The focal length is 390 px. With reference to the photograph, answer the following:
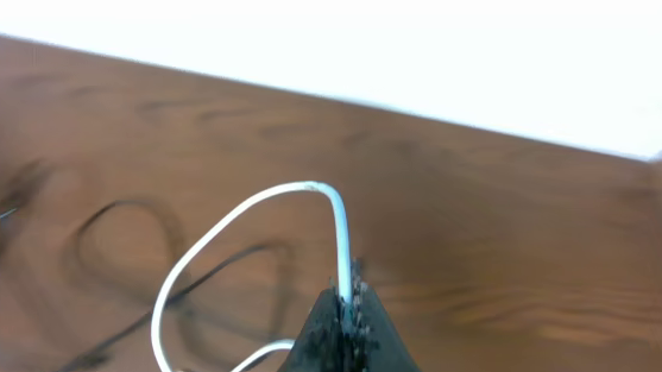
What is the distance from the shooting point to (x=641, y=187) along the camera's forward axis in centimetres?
65.2

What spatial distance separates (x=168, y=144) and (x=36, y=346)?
298 mm

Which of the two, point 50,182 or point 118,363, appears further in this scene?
point 50,182

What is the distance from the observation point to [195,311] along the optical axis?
46.3 centimetres

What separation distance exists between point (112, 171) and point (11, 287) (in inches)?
7.09

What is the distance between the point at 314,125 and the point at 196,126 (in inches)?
7.36

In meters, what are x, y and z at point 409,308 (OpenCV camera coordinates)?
(0.101, 0.157, 0.494)

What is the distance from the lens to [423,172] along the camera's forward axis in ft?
2.01

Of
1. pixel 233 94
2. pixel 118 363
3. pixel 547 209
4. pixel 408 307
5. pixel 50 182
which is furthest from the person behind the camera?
pixel 233 94

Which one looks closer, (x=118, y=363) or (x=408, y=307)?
(x=118, y=363)

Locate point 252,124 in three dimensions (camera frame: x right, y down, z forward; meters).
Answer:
(-0.127, -0.100, 0.628)

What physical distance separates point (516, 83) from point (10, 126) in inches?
30.22

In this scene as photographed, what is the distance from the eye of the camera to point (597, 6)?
0.48 meters

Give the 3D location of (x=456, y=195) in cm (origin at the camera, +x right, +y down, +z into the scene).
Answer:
(19.7, 1.5, 59.8)

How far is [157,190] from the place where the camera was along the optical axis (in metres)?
0.54

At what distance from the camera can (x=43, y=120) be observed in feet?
1.92

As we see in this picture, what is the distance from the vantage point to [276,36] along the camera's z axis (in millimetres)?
590

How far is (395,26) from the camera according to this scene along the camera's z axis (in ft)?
1.79

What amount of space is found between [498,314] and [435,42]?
389mm

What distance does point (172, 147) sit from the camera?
0.59m

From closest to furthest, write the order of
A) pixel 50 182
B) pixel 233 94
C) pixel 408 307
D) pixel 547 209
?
1. pixel 408 307
2. pixel 50 182
3. pixel 547 209
4. pixel 233 94

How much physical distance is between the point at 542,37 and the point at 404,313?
42.1cm

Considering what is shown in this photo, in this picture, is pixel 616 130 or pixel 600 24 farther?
pixel 616 130
